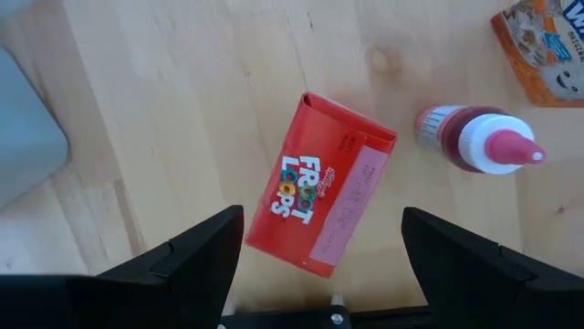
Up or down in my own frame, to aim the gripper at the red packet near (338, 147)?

up

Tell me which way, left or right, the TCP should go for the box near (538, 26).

right

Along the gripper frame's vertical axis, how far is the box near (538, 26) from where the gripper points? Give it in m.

up: 0.074 m

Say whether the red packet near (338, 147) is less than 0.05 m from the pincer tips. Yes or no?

yes

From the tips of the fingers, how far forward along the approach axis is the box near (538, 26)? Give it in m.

~0.091 m

